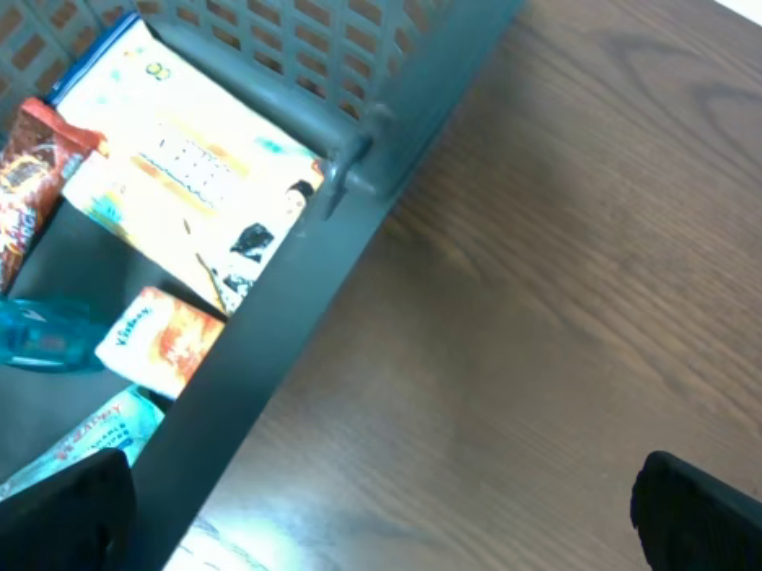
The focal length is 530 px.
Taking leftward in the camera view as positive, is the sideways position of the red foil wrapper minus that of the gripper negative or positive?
positive
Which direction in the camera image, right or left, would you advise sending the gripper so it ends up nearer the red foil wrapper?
left
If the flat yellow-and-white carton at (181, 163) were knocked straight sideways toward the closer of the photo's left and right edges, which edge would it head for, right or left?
left
